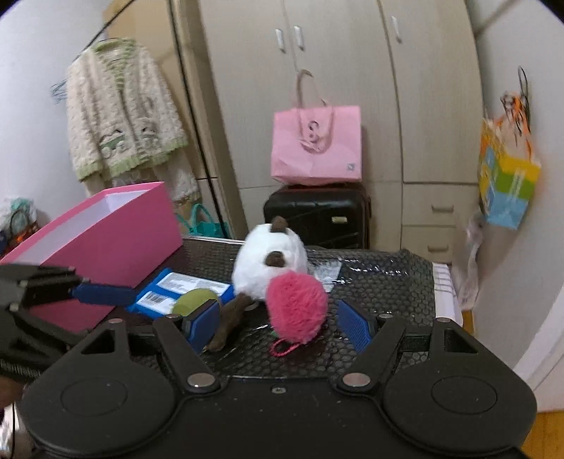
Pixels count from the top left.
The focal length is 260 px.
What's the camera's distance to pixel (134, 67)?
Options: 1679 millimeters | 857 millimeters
857 millimeters
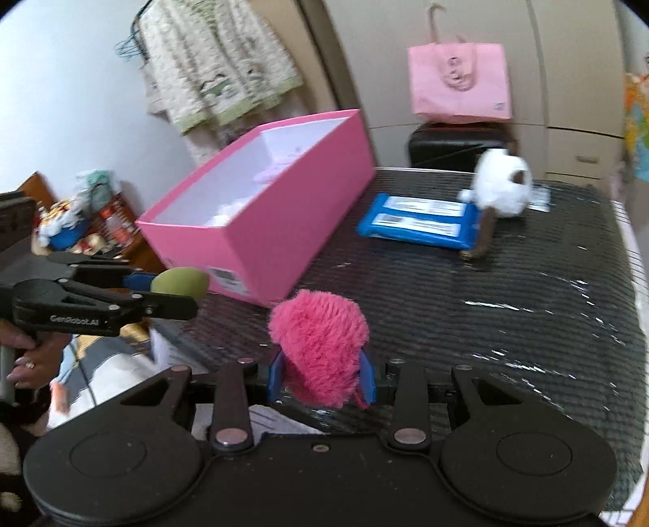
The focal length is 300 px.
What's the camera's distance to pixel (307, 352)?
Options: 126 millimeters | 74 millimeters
126 millimeters
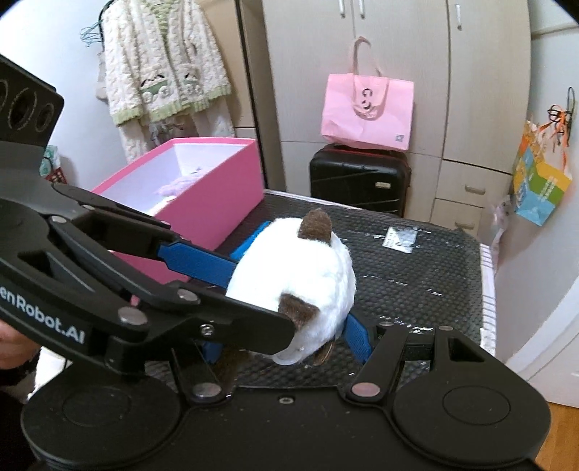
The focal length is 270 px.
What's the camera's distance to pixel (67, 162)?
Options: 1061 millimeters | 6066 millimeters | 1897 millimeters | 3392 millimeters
1061 millimeters
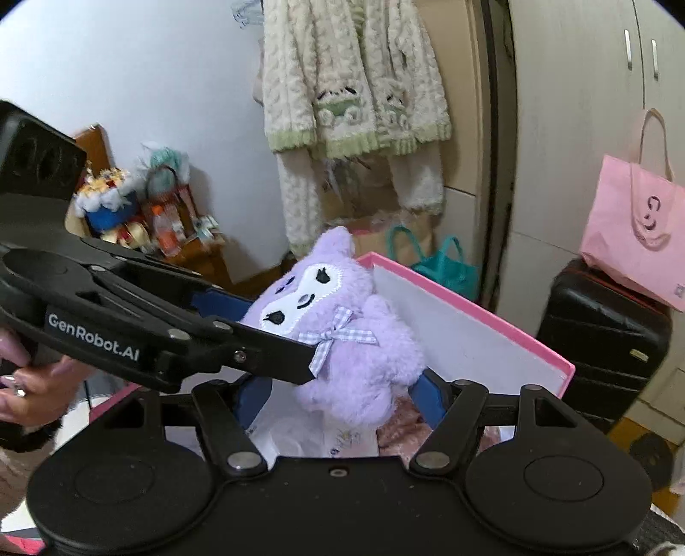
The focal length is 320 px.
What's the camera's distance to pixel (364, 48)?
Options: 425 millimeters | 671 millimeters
671 millimeters
